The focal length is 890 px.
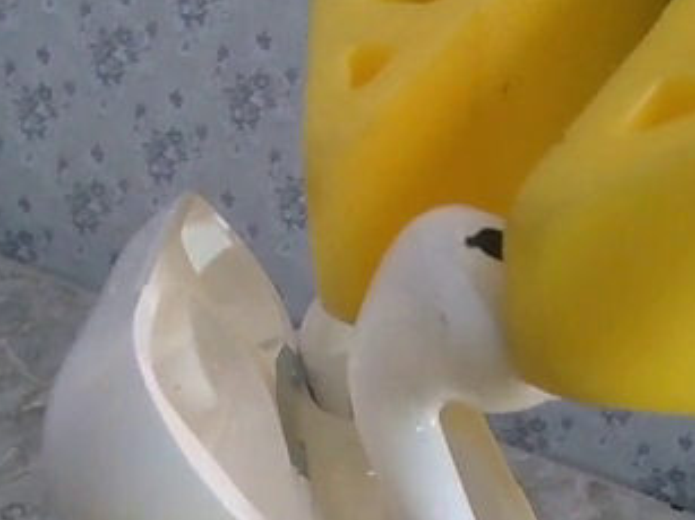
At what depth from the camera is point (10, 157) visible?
2.506 ft

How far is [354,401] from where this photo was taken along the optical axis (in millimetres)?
68

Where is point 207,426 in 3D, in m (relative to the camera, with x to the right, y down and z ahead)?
(-0.010, 0.012, 0.062)

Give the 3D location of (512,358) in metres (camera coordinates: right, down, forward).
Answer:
(0.011, 0.007, 0.060)

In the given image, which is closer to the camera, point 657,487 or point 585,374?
point 585,374

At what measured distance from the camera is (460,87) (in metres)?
0.074

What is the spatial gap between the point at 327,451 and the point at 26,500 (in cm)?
43.6

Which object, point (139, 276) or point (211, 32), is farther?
point (211, 32)

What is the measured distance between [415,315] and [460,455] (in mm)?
13

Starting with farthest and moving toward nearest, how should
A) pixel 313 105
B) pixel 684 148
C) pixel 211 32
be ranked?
1. pixel 211 32
2. pixel 313 105
3. pixel 684 148

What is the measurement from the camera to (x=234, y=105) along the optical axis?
2.289 feet

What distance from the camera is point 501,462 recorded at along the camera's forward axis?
7.1cm

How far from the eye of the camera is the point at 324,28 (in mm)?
83

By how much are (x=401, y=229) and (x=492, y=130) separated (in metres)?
0.014

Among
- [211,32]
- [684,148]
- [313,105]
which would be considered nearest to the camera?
[684,148]

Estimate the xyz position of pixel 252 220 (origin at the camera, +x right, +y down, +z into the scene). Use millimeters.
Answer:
(-76, -31, 722)

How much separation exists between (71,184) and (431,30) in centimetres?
72.3

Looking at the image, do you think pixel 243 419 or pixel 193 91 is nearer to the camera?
pixel 243 419

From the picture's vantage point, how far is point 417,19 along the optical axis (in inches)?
3.03

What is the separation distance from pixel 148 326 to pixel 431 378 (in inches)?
0.81

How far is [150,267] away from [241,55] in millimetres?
635

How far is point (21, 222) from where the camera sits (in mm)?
779

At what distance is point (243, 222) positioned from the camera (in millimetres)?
724
